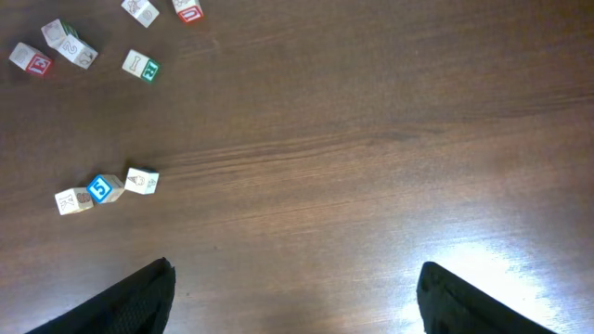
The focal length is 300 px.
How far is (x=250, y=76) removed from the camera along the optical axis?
43.5 centimetres

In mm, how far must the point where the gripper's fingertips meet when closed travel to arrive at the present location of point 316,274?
344

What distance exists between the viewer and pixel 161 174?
0.440m

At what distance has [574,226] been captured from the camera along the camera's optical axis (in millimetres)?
393

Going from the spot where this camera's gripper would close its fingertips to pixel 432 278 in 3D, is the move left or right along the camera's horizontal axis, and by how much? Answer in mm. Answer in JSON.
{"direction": "right", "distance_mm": 40}

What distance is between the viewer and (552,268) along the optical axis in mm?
394

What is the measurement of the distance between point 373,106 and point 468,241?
0.734ft

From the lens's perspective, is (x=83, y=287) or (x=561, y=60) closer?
(x=561, y=60)

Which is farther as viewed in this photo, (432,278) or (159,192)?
(159,192)

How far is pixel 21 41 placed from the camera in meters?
0.466

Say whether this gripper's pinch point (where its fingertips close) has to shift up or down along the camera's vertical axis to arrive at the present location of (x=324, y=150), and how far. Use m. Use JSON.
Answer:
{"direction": "up", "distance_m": 0.056}

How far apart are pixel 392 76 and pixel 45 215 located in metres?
0.551

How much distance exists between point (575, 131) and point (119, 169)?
639mm

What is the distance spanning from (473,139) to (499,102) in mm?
62

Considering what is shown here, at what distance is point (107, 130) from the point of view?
449 millimetres

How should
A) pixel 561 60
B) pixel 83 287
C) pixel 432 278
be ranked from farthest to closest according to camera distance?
pixel 83 287
pixel 561 60
pixel 432 278

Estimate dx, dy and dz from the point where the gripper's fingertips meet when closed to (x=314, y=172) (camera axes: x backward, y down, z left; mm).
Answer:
(-328, -27, -28)

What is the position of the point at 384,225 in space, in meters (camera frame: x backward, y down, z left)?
(-0.413, 0.082, -0.124)

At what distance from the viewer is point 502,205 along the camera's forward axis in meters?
0.401

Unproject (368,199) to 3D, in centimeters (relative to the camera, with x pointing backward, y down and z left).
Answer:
(-41.5, 4.7, -10.3)

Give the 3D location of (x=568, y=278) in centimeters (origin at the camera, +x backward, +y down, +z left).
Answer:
(-39.2, 14.8, -35.9)

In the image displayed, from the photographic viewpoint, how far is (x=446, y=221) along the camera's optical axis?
0.406 m

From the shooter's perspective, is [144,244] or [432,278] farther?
[144,244]

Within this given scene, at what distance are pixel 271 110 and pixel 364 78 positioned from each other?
138 millimetres

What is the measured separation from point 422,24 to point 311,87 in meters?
0.179

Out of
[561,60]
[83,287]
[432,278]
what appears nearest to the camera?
[432,278]

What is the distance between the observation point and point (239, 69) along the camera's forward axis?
1.434 feet
